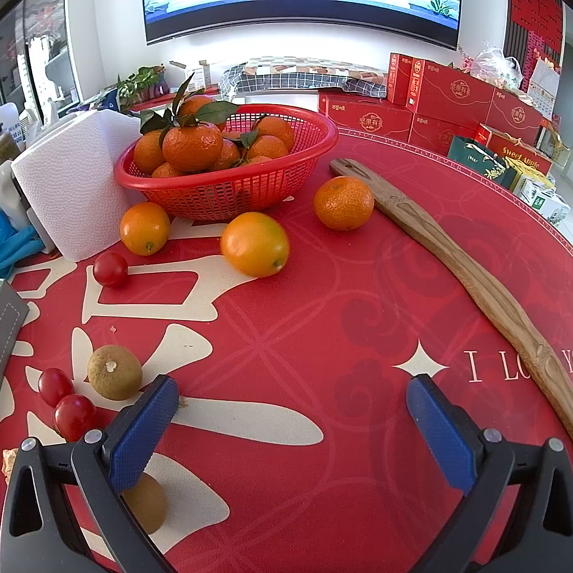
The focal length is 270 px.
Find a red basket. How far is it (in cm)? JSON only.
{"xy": [218, 195], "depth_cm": 14.3}
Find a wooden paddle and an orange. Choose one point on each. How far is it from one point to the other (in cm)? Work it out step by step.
Wooden paddle: pixel (490, 295), depth ≈ 13.2 cm
Orange: pixel (253, 243), depth ≈ 12.6 cm
Gap across the image ≈ 14.1 cm
Depth gap = 13.2 - 12.6 = 0.6 cm
Distance = √(gap across the image² + depth gap²) = √(14.1² + 0.6²) = 14.1 cm
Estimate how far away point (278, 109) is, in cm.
20.9
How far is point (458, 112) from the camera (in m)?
0.853
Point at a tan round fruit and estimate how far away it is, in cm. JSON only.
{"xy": [113, 366], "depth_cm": 9.2}
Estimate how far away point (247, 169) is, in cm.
12.6
